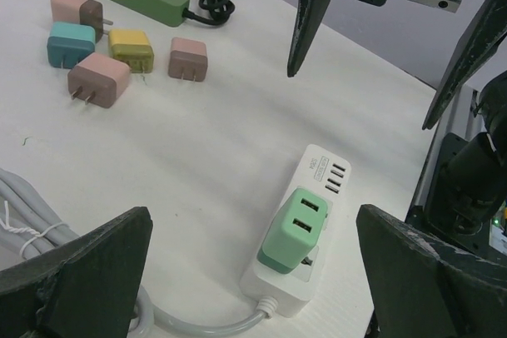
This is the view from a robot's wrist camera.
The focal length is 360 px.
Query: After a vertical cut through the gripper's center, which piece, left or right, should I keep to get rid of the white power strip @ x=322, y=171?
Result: left
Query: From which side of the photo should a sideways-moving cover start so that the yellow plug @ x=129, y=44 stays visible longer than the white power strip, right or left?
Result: right
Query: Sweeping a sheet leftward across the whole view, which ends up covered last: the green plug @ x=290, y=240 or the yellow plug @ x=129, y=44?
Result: the yellow plug
